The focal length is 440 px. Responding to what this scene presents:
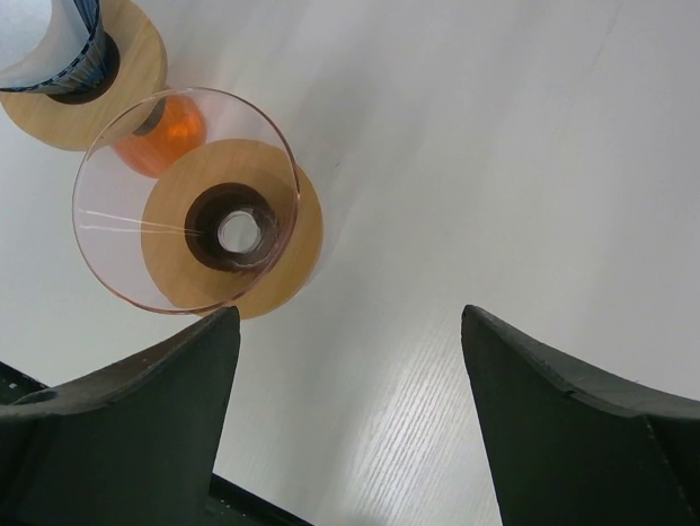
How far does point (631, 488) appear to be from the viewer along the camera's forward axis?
6.1 centimetres

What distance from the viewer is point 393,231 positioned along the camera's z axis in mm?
431

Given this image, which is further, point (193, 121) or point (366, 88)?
point (366, 88)

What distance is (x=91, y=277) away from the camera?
0.436m

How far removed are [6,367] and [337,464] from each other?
0.336m

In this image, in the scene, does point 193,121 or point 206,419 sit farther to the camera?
point 193,121

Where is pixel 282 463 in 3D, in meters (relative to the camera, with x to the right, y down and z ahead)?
(-0.063, 0.186, 0.408)

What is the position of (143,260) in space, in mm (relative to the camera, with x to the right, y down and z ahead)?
(-130, -2, 278)

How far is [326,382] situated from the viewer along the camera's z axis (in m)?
0.416

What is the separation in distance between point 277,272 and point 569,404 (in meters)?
0.225

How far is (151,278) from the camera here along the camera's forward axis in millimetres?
281

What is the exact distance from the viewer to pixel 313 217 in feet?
0.942

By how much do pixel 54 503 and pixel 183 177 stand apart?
25.4 cm

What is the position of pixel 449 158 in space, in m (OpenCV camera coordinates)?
(0.099, -0.103, 0.437)

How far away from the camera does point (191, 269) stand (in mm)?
285

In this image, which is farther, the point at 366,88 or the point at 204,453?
the point at 366,88

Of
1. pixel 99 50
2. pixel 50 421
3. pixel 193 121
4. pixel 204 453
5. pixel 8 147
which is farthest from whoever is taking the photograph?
pixel 8 147

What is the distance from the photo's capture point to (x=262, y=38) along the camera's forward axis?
1.515 ft

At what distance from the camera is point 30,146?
45.7 centimetres

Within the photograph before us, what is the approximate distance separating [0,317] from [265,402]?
11.00 inches

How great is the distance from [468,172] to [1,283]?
1.574 ft

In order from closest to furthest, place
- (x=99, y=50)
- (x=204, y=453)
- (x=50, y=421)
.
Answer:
(x=50, y=421) < (x=204, y=453) < (x=99, y=50)

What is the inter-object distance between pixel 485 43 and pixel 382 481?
443mm
